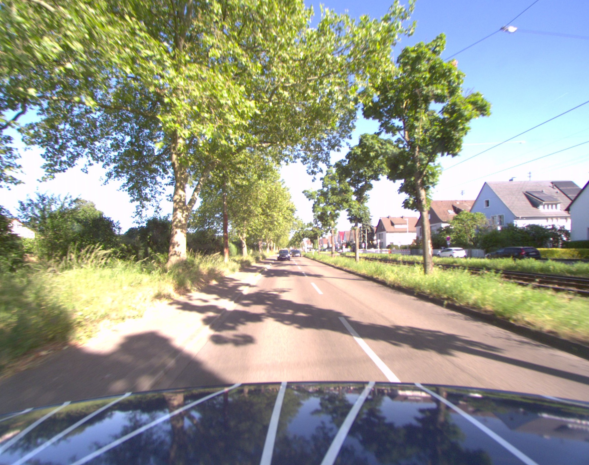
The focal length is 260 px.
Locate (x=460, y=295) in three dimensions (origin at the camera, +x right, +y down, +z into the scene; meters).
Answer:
(4.21, 1.61, 6.70)

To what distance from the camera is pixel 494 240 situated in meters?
32.0

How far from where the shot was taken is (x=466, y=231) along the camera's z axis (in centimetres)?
3878

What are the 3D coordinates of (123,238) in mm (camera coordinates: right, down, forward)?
(-10808, 358, 15880)

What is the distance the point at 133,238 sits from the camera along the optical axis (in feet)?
59.8

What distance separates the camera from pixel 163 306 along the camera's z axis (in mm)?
6991

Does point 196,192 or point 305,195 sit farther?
point 305,195

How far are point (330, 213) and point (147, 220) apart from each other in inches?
671

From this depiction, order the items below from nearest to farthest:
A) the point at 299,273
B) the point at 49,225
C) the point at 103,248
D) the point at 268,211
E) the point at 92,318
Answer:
the point at 92,318 → the point at 49,225 → the point at 103,248 → the point at 299,273 → the point at 268,211

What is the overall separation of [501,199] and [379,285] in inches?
1489

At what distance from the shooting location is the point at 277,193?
28.1 meters

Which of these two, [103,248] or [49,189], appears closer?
[49,189]

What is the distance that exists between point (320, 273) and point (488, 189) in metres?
37.1

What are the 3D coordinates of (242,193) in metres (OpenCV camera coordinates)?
(-5.57, -4.05, 27.60)

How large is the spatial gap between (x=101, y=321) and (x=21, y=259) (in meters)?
7.63

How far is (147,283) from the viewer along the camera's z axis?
27.4 ft

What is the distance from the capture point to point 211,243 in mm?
35513

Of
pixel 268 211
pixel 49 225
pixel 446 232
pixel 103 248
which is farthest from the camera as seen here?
pixel 446 232

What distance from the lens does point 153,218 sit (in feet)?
62.0

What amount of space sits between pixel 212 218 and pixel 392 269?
20865 mm

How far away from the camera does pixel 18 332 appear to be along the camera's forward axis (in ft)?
11.0

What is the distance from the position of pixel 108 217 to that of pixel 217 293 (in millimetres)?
11100

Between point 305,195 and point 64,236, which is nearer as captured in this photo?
point 64,236
